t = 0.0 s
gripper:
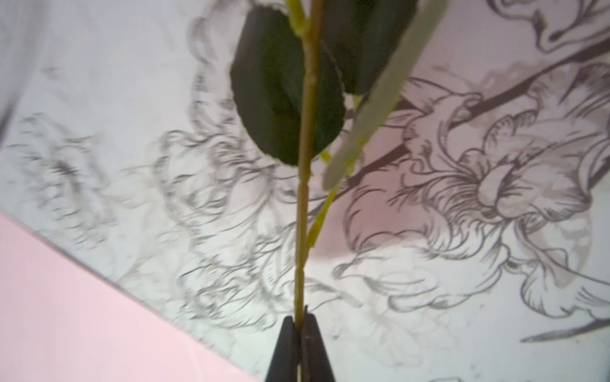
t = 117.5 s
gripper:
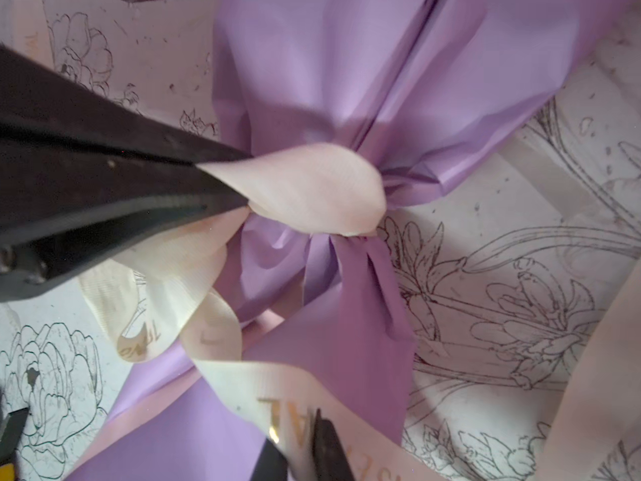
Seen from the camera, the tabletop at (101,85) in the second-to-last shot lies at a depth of 4.1 inches.
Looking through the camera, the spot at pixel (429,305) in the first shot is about 4.4 inches away.
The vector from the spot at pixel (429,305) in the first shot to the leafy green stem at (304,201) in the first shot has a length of 2.7 inches.
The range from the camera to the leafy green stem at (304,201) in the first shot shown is 4.0 inches.
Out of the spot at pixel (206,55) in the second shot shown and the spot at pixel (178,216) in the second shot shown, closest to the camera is the spot at pixel (178,216) in the second shot shown.
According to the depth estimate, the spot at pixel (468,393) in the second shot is 5.6 inches from the camera.
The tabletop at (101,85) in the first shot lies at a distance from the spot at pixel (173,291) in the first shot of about 3.9 inches.
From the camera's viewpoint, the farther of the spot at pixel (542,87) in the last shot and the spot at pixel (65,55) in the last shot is the spot at pixel (65,55) in the last shot.
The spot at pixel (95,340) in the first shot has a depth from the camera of 6.1 inches.
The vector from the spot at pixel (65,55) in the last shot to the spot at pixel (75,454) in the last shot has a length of 10.4 inches.
